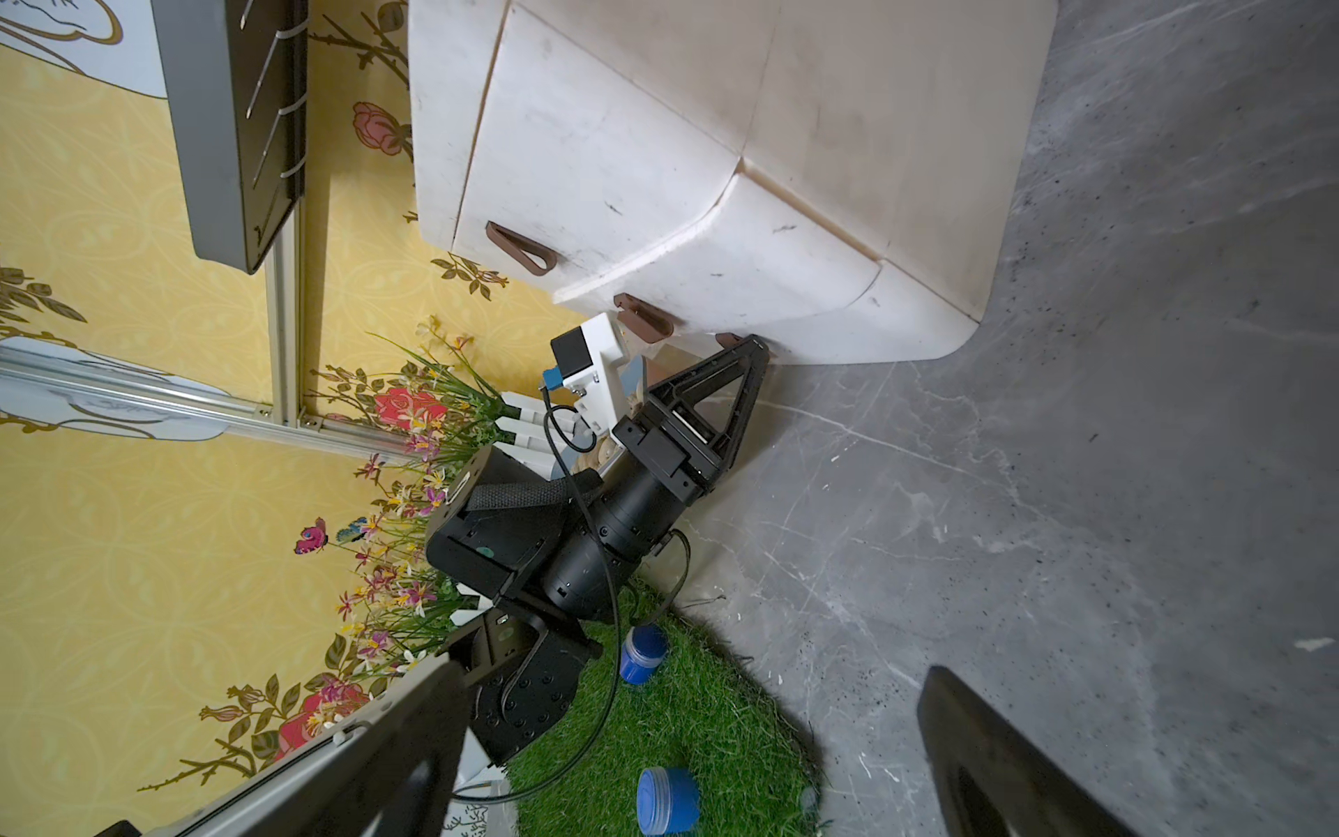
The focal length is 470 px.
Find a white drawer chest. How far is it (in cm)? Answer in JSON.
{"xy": [724, 144], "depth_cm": 15.2}
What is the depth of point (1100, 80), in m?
0.224
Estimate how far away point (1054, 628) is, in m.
0.184
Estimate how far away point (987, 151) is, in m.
0.227
